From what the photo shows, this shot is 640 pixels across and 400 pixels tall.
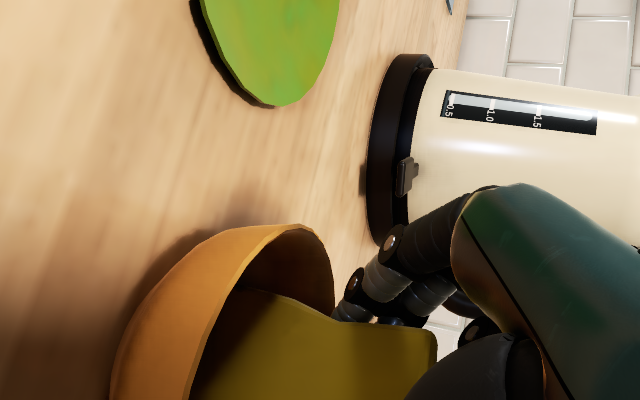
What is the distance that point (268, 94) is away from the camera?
235 millimetres

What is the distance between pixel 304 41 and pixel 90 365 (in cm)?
18.3

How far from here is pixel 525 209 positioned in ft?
0.387

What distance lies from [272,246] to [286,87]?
0.081 meters

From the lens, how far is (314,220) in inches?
12.87

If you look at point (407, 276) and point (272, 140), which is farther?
point (272, 140)

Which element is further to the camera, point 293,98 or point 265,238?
point 293,98

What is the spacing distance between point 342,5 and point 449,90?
13.0 centimetres

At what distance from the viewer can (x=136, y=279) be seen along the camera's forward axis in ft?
0.596

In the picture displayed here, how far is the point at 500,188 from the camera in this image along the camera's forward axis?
0.436 feet

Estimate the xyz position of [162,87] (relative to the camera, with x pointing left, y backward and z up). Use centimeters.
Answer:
(5.5, -18.1, 3.9)

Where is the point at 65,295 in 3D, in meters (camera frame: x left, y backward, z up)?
(0.076, -0.154, -0.028)

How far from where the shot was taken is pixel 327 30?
0.946 feet

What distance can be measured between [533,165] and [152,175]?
29.3cm

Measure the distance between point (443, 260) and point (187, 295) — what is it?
0.078 meters

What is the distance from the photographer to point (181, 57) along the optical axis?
18.8 centimetres

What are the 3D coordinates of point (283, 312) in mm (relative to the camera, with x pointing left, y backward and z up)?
(14, -198, -43)

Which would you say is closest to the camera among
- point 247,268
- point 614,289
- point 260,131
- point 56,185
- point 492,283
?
point 614,289

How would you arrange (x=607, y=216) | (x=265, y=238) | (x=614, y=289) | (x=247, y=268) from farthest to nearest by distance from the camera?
(x=607, y=216) → (x=247, y=268) → (x=265, y=238) → (x=614, y=289)

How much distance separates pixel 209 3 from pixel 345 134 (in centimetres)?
18.4

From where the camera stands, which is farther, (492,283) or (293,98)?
(293,98)

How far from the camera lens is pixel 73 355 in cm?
16.0

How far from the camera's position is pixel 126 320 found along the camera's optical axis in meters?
0.180
